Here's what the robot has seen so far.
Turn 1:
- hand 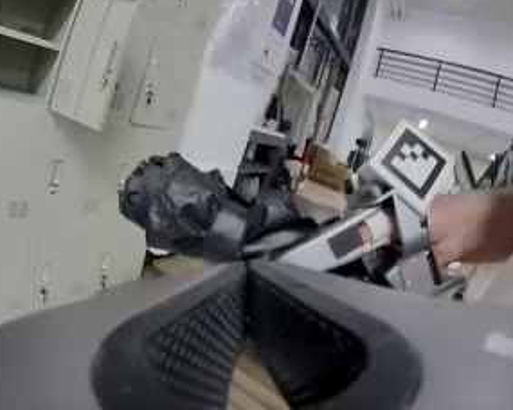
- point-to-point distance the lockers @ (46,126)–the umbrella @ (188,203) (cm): 82.9
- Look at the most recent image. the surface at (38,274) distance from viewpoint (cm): 93.0
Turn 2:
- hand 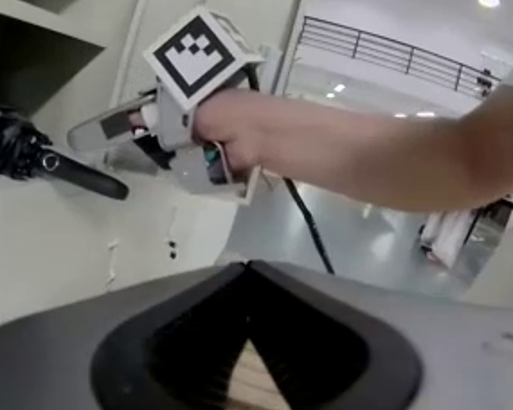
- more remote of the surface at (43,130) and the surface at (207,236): surface at (207,236)
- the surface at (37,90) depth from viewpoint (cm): 39.7
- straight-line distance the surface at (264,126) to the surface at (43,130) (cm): 46.1
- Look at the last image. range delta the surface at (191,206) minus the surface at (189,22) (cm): 77.3
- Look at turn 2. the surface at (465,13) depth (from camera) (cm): 442.5
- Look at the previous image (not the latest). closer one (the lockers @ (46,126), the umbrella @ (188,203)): umbrella
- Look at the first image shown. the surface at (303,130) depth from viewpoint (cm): 300.0
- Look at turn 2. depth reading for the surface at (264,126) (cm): 22.5
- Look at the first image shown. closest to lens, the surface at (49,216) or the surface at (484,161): surface at (49,216)
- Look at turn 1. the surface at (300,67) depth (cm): 333.4
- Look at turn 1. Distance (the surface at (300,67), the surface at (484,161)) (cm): 493.9
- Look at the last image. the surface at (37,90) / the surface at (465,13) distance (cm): 778.8
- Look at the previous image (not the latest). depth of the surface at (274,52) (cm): 229.2
